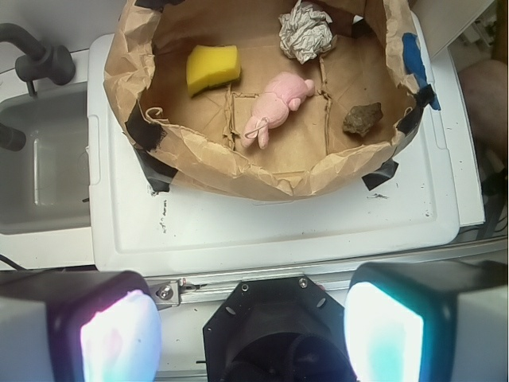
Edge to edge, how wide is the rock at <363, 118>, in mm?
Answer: 29
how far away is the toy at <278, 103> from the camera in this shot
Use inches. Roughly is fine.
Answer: 10
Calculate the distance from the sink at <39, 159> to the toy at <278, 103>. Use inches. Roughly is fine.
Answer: 12
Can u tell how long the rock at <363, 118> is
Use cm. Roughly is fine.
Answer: 4
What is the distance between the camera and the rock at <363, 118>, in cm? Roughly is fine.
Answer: 27
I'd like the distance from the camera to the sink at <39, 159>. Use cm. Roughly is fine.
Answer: 33
